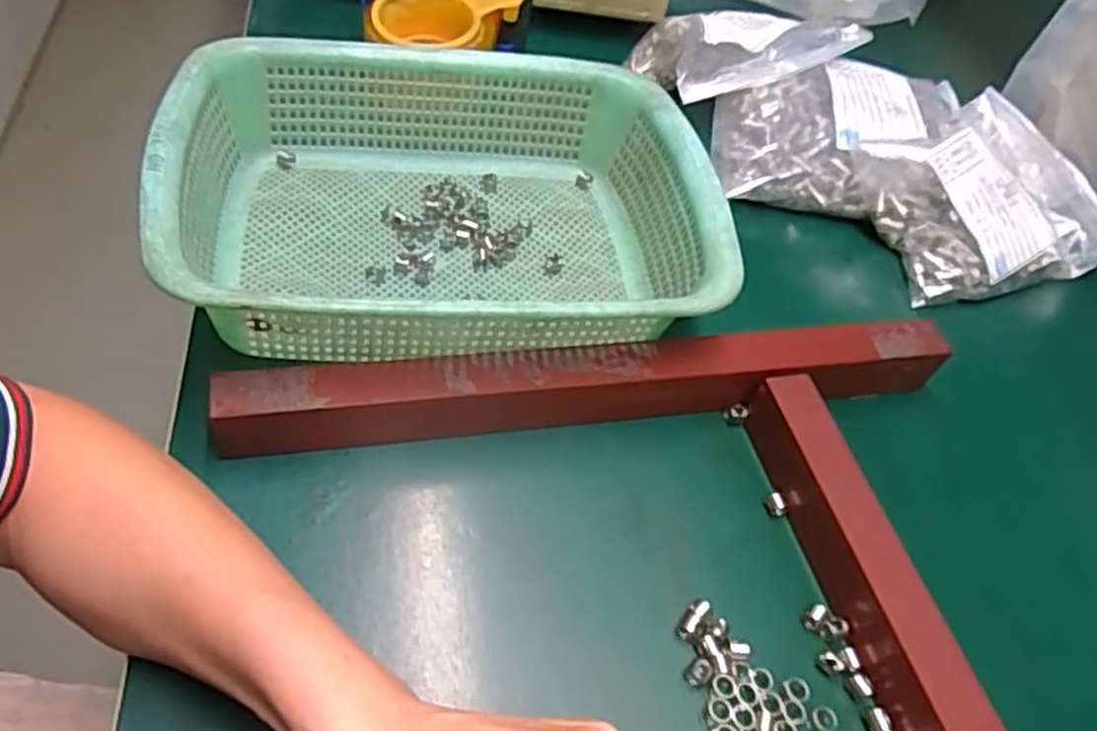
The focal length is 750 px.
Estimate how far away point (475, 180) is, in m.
0.39
